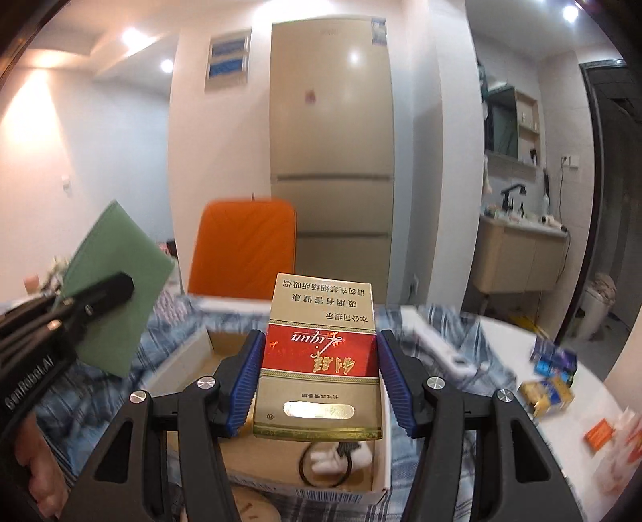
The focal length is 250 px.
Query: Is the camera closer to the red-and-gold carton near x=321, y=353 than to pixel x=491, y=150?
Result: Yep.
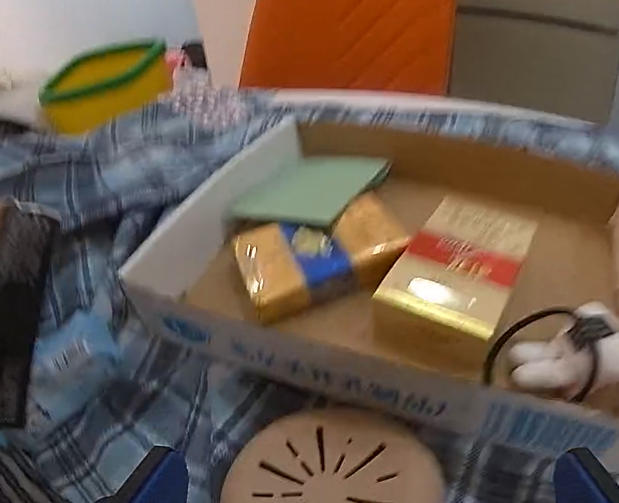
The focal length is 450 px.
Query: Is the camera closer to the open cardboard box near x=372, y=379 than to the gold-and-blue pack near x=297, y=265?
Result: Yep.
